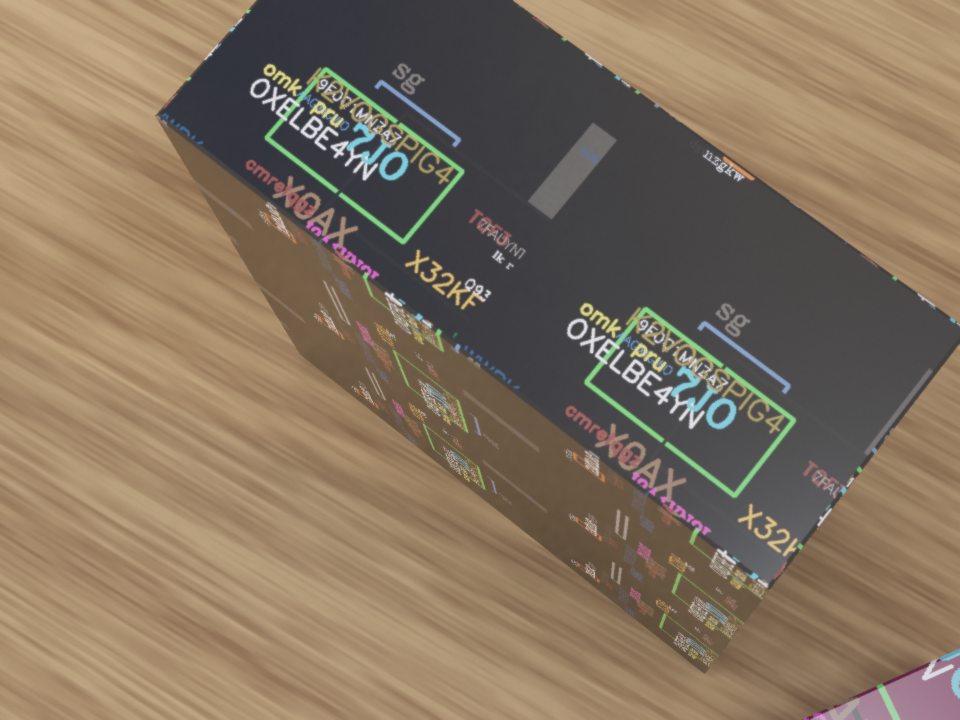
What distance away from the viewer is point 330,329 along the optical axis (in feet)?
1.55

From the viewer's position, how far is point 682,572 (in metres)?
0.41

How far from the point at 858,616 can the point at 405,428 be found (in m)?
0.14

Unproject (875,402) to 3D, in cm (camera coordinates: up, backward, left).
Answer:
(-0.8, -35.7, -7.4)

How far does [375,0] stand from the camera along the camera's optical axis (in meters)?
0.38

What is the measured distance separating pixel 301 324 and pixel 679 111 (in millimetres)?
149

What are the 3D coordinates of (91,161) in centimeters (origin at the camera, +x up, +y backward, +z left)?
(6.1, -59.0, 12.0)

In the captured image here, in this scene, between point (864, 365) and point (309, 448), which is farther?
point (309, 448)

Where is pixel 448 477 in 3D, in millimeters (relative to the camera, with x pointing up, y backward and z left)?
(-34, -560, 9)

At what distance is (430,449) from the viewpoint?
54.3cm

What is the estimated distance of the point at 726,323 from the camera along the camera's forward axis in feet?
1.19

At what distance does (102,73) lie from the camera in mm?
597

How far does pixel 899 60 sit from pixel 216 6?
0.21 meters

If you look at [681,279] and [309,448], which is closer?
[681,279]

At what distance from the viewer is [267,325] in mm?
574

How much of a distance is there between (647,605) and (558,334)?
0.506 ft

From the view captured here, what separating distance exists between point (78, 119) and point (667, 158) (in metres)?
0.28

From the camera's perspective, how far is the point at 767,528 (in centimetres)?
35.3

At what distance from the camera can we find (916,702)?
1.470ft

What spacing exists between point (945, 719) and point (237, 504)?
0.22m
